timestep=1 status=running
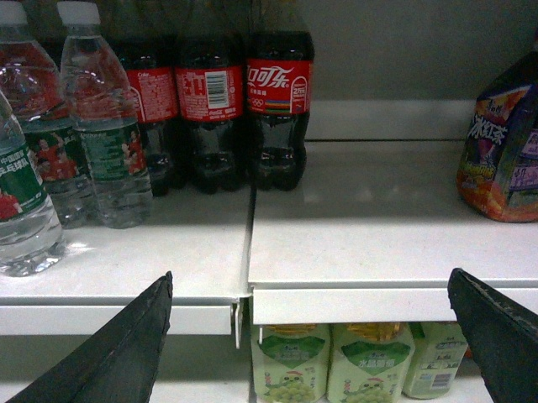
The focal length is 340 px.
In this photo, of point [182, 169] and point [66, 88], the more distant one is point [182, 169].
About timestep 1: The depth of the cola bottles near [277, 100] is 37.6 centimetres.
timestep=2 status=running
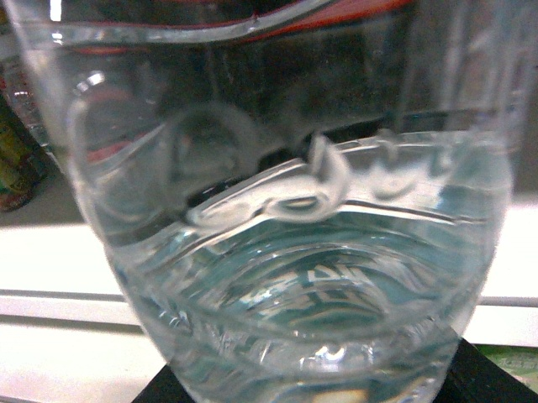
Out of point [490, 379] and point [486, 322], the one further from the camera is point [486, 322].
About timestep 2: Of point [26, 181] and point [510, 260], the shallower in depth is point [510, 260].
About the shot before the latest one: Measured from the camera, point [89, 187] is 37.4 centimetres away.
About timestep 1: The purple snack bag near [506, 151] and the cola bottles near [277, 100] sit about 24.8 centimetres from each other.
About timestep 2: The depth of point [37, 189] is 57.0 centimetres.
